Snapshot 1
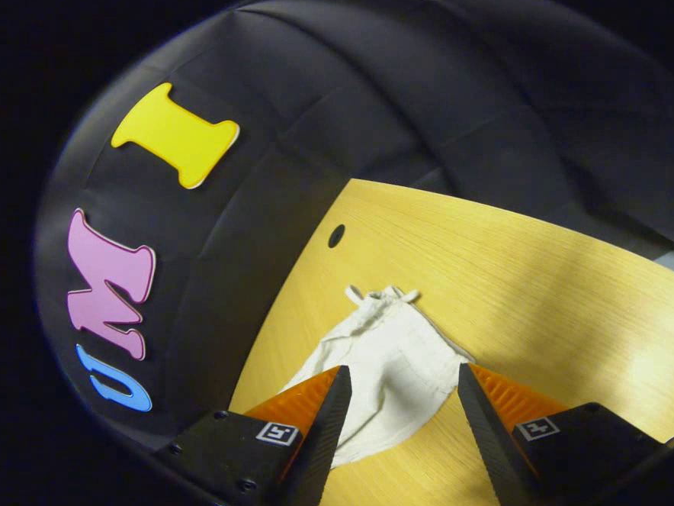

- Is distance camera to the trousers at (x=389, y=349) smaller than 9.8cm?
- no
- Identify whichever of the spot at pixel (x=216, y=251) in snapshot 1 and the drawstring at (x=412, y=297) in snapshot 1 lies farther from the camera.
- My answer is the spot at pixel (x=216, y=251) in snapshot 1.
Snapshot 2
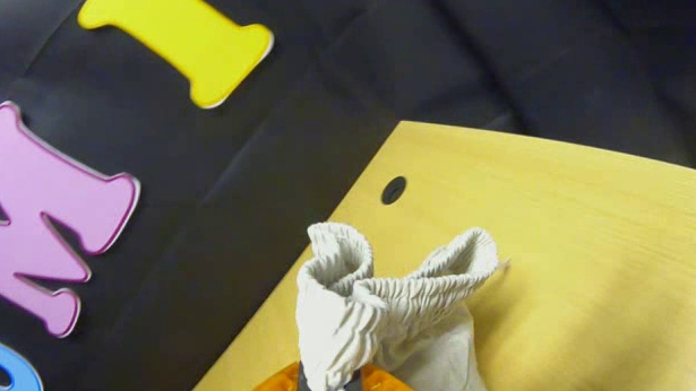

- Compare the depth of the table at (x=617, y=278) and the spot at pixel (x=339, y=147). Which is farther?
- The spot at pixel (x=339, y=147) is more distant.
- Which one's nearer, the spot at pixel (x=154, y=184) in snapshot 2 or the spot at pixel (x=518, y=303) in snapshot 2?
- The spot at pixel (x=518, y=303) in snapshot 2 is nearer.
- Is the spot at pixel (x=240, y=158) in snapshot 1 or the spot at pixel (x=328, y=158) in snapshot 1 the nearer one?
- Looks like the spot at pixel (x=240, y=158) in snapshot 1.
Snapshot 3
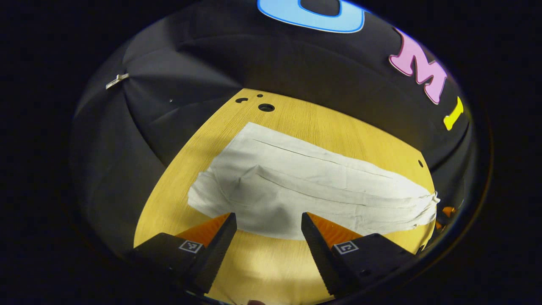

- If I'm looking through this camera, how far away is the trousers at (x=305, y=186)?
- Depth: 24.5cm.
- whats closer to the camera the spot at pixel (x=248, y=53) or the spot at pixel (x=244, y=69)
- The spot at pixel (x=248, y=53) is closer.
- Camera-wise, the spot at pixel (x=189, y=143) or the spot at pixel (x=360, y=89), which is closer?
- The spot at pixel (x=189, y=143) sits closer.
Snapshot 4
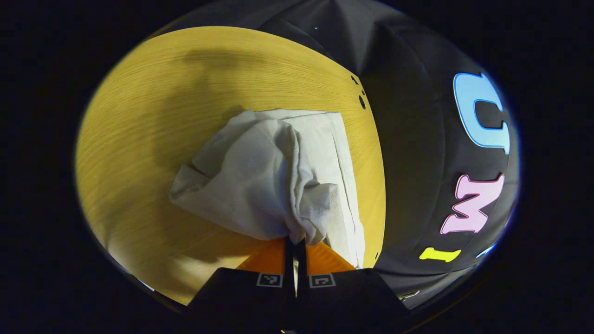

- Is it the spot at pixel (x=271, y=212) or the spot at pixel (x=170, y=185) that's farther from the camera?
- The more distant is the spot at pixel (x=271, y=212).
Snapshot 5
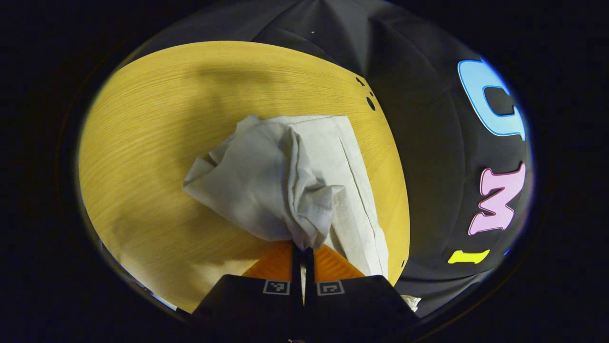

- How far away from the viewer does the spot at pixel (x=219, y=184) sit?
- About 9.2cm.
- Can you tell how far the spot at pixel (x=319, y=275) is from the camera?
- The camera is 7.2cm from the spot at pixel (x=319, y=275).
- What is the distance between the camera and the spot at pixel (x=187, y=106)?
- It's about 8.8cm away.
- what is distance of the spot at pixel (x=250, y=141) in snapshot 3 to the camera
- The camera is 30.7cm from the spot at pixel (x=250, y=141) in snapshot 3.
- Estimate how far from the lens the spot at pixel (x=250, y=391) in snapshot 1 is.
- The spot at pixel (x=250, y=391) in snapshot 1 sits about 45.7cm away.
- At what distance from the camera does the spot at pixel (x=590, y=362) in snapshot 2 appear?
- Roughly 18.3cm from the viewpoint.
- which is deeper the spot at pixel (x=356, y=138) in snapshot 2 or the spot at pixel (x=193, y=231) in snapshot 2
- It's the spot at pixel (x=356, y=138) in snapshot 2.
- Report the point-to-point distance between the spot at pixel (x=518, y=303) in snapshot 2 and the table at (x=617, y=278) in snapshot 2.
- My estimate is 9.1cm.
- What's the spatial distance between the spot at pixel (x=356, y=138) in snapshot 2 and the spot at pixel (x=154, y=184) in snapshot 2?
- Estimated: 36.2cm.
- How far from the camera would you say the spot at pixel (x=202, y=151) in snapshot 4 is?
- 9.0cm from the camera.
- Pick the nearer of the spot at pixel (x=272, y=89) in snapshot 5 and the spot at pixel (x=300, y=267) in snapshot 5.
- Going with the spot at pixel (x=300, y=267) in snapshot 5.
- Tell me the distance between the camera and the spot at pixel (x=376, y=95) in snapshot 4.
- 34.3cm.
